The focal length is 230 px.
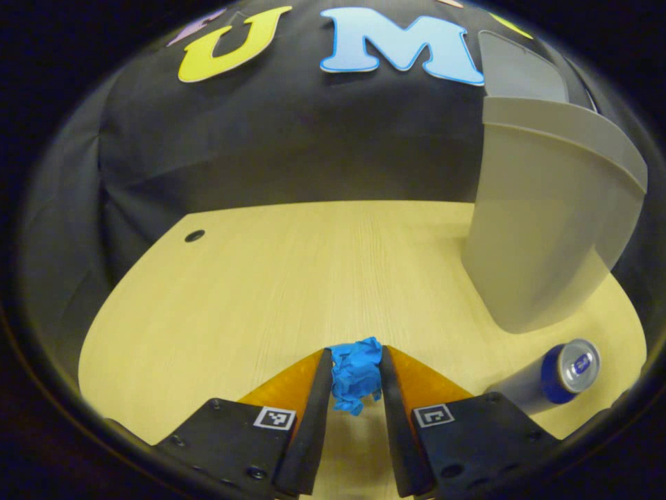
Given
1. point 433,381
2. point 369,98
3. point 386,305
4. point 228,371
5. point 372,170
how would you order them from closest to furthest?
point 433,381 < point 228,371 < point 386,305 < point 369,98 < point 372,170

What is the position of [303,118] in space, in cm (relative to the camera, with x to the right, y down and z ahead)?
(-7.7, -35.2, 43.7)

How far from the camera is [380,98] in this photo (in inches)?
15.25

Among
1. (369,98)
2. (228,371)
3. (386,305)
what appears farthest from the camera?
(369,98)

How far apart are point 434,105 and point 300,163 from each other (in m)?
0.371

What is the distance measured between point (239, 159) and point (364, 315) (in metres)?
0.527

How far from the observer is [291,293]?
1.011 ft

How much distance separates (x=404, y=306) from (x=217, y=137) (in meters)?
0.617

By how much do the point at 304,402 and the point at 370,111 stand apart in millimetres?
561

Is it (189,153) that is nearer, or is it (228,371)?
(228,371)

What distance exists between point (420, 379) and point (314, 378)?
5.3cm

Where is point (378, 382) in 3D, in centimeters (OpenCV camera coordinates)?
(2.4, 8.6, 10.4)

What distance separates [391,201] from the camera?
0.550 metres

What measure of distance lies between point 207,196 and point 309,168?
33.7cm

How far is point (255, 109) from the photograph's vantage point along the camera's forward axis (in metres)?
0.419

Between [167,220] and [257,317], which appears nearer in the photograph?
[257,317]

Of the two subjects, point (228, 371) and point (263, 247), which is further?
point (263, 247)

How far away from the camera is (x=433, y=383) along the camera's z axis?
0.254 ft

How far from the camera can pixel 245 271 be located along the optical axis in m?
0.361

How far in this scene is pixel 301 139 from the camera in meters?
0.473

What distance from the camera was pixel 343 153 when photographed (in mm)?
491

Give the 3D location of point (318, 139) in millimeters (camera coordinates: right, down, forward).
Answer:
(-40, -300, 471)

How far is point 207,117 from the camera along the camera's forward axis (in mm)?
423
